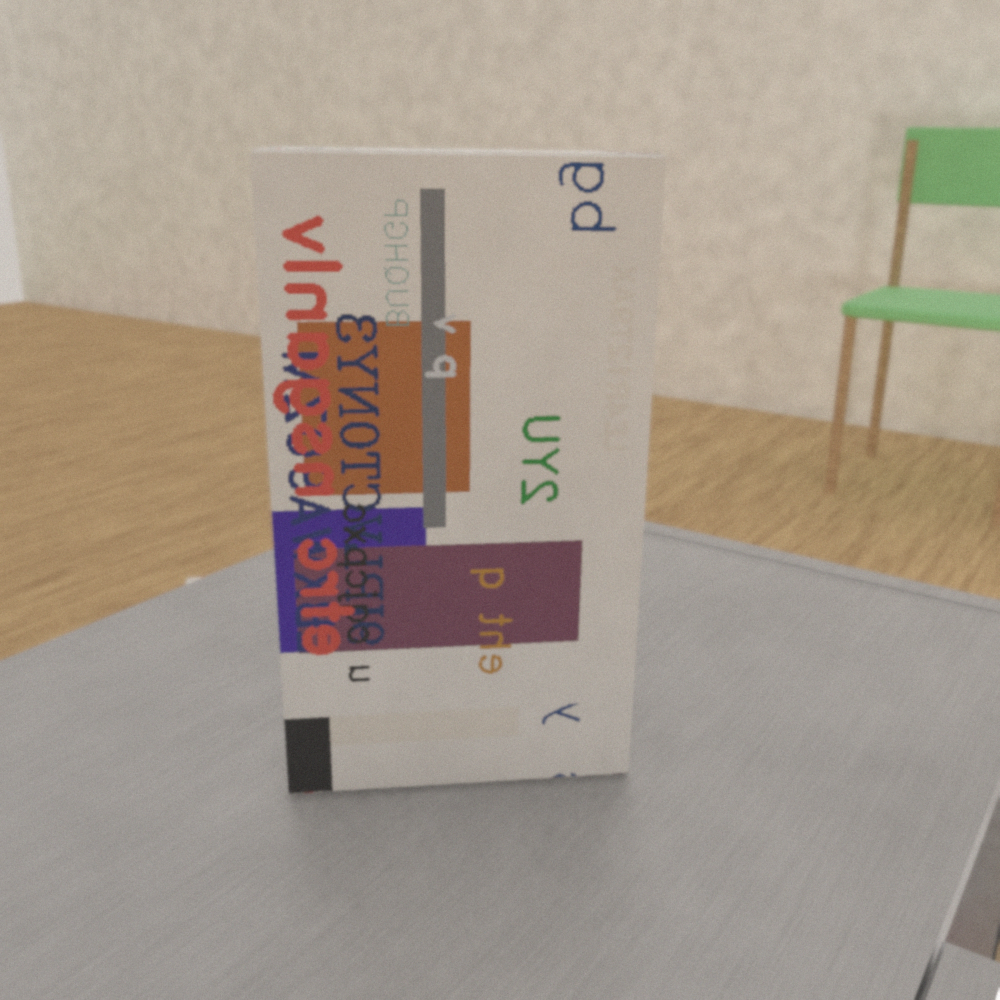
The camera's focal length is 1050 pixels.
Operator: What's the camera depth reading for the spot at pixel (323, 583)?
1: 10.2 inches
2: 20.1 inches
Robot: 1
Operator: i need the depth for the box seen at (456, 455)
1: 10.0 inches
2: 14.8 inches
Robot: 1
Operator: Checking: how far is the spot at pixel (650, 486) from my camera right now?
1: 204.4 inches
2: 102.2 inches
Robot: 2
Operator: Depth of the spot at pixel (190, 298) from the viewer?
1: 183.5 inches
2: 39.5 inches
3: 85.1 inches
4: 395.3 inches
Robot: 1
